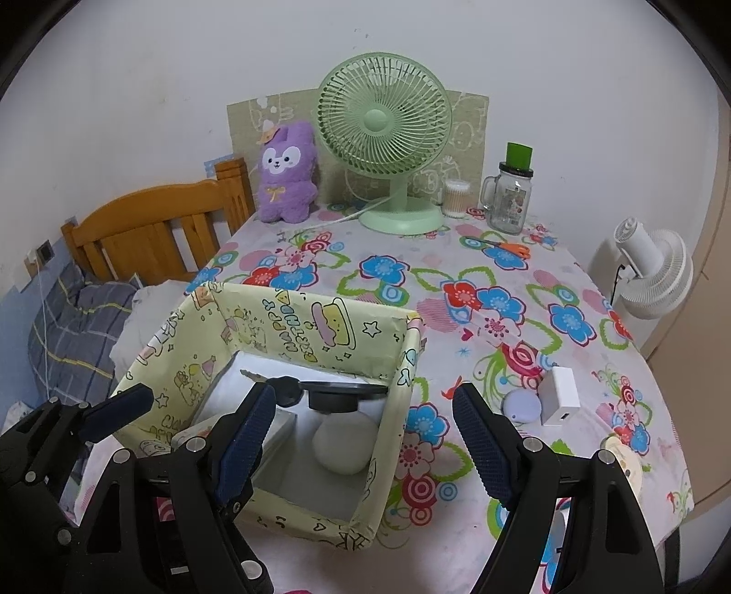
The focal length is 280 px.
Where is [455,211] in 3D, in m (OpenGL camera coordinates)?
(0.199, 0.219, -0.557)

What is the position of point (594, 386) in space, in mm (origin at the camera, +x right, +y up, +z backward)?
(265, -84, -234)

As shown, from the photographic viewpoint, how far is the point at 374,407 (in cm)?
23.5

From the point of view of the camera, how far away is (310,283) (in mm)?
393

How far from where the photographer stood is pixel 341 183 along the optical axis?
608 mm

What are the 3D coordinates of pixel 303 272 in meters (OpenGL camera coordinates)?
(-0.090, 0.062, -0.414)

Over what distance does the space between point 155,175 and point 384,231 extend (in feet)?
2.23

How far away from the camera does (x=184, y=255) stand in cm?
73.9

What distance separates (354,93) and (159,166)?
0.61 meters

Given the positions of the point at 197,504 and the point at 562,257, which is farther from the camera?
the point at 562,257

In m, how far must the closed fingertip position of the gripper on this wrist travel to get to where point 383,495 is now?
0.05

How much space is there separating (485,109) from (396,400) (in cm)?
63.6

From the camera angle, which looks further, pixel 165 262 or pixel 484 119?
pixel 165 262

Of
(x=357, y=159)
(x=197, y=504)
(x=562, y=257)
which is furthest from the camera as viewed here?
(x=562, y=257)

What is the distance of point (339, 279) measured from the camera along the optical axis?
39.6cm

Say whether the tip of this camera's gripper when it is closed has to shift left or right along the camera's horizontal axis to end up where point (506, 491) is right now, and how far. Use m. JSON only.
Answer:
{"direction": "right", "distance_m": 0.039}

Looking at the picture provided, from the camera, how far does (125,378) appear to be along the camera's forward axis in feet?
0.49

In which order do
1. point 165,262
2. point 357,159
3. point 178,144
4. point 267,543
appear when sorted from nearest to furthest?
point 267,543 < point 357,159 < point 178,144 < point 165,262

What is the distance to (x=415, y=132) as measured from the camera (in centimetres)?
34.3

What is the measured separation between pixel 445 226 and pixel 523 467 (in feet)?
1.72

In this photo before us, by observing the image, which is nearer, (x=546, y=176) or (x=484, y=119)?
(x=484, y=119)

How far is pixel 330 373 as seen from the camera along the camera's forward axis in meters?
0.26

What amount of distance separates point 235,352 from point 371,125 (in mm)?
350

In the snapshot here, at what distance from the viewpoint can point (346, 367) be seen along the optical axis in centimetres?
25.0

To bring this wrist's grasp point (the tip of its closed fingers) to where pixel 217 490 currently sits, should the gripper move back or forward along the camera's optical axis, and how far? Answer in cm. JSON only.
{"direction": "back", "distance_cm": 7.2}

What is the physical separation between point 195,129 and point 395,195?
536 millimetres

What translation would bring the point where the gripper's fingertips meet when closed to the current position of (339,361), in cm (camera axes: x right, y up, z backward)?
(-2.2, -0.7, -11.8)
